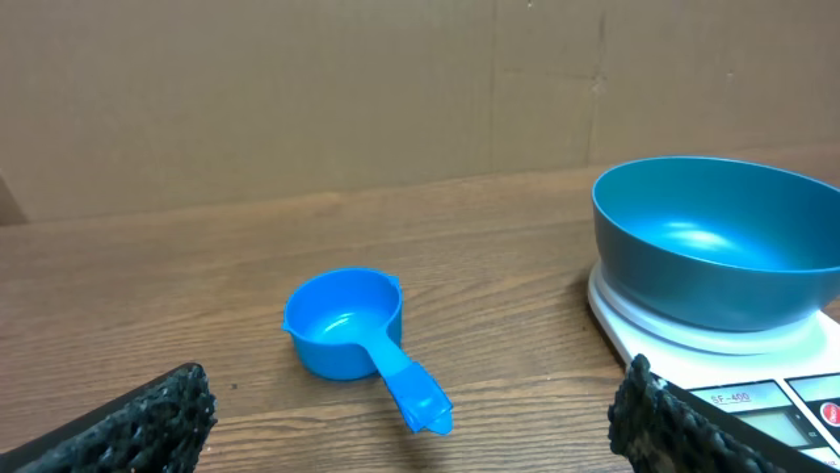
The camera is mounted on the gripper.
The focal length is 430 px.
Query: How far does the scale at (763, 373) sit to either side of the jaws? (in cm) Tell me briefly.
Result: It's 21.5cm to the right.
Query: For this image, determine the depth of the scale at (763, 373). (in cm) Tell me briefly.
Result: Around 26.5cm.
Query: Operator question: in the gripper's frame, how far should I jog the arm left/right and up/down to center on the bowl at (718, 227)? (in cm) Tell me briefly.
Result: Shift 25.1cm to the right and 7.8cm down.
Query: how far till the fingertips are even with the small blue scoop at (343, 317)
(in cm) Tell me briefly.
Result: About 21.9cm along the axis.
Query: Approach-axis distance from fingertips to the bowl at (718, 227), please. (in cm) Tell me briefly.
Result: Approximately 25.5cm.
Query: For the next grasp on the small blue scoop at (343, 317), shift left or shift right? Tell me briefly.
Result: Hmm, left.
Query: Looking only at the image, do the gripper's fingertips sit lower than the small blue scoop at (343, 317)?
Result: Yes.
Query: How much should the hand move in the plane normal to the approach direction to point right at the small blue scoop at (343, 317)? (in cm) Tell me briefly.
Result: You'd move 6.5cm to the left and 14.4cm down.
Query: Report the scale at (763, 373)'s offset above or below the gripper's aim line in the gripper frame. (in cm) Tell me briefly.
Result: It's 12.1cm down.
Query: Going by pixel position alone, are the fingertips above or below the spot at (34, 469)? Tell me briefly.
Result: In the photo, the fingertips are above the spot at (34, 469).
